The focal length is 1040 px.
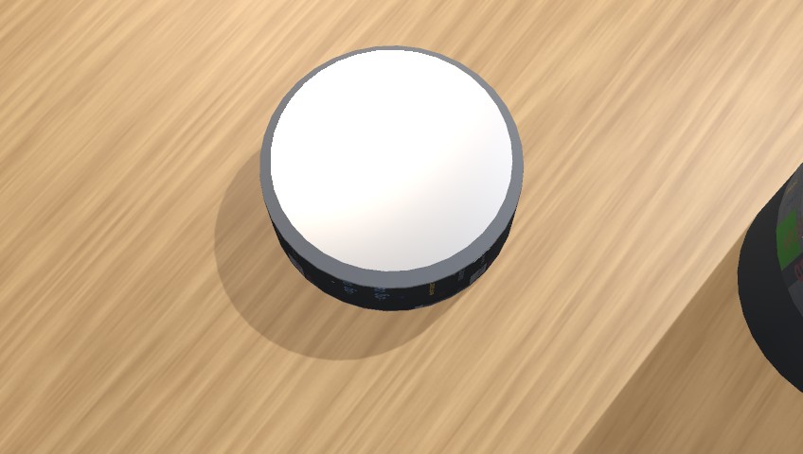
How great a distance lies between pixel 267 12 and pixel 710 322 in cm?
19.5

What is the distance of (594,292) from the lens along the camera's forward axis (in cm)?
35.1

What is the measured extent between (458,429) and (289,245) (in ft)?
0.265

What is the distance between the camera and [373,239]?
0.321m

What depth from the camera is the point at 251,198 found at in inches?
14.31

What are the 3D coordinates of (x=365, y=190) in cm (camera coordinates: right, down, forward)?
(-1.1, -1.1, 32.6)

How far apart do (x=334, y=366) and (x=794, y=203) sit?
0.152 metres

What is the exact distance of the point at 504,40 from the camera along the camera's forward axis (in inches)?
15.15

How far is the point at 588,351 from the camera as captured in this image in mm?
344

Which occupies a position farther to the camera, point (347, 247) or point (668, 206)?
point (668, 206)

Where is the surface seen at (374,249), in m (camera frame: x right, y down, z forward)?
(-0.008, 0.007, 0.320)

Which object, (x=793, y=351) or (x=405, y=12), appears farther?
(x=405, y=12)

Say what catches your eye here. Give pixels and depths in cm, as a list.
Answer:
- can [391,177]: 32.8 cm

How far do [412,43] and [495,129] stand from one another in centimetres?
6.8

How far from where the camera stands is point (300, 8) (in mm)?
390

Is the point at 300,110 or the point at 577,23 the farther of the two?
the point at 577,23

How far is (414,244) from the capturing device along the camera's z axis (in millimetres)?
320

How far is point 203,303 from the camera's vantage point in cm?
35.0
